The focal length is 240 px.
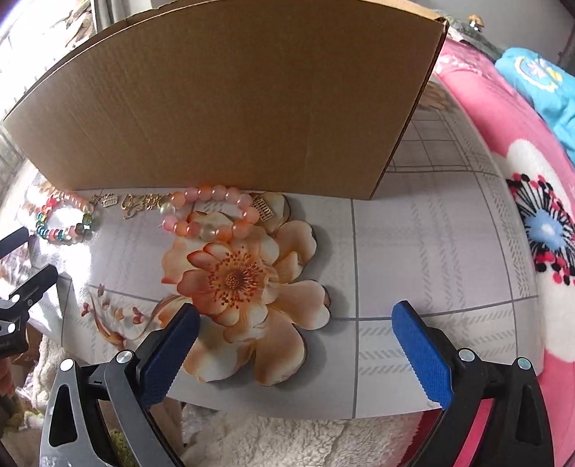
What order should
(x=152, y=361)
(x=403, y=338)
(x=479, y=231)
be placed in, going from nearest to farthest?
(x=152, y=361)
(x=403, y=338)
(x=479, y=231)

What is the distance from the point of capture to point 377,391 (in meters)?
0.088

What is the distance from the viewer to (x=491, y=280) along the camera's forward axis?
0.337ft

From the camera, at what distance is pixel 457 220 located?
121 millimetres

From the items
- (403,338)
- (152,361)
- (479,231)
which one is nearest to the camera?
(152,361)

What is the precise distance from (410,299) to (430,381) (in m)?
0.048

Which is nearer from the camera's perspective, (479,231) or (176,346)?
(176,346)

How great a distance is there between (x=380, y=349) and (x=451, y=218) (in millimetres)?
90

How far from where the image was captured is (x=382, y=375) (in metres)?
0.092

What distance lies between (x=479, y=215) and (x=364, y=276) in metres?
0.098

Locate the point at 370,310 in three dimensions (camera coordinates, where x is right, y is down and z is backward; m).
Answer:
(0.040, 0.037, -0.106)

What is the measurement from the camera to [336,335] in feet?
0.338

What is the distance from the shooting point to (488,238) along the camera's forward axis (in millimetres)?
115

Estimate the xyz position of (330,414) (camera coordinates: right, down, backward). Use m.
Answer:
(0.019, 0.083, -0.085)

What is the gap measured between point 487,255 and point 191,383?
0.187m

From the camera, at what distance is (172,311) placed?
113 millimetres

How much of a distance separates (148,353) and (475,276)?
166 mm

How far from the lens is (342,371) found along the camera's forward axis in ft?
0.311

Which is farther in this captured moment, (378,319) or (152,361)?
(378,319)

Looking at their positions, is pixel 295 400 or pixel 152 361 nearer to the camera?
pixel 152 361

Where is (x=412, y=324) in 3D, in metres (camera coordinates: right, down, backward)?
(0.053, 0.038, -0.085)

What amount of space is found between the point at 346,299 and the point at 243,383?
6.5cm

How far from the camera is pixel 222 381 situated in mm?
97
